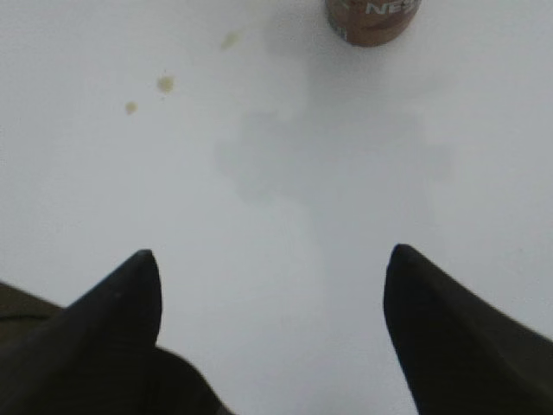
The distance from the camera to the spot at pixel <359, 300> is 0.274 m.
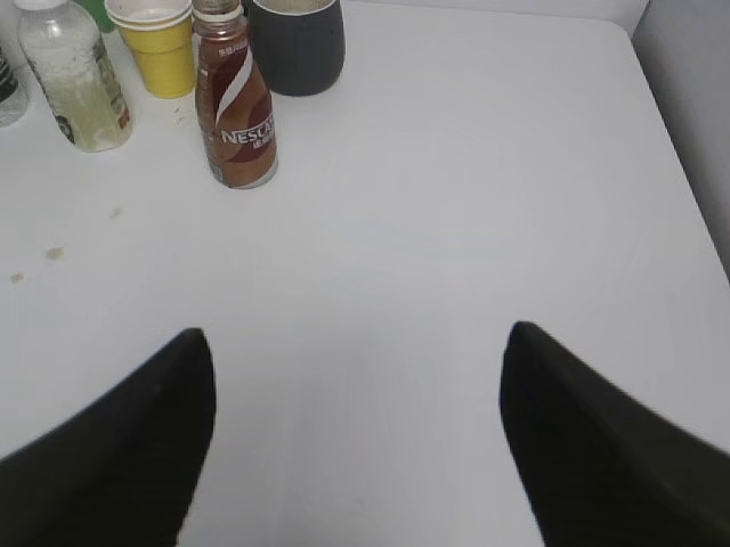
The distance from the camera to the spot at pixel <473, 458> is 0.337 m.
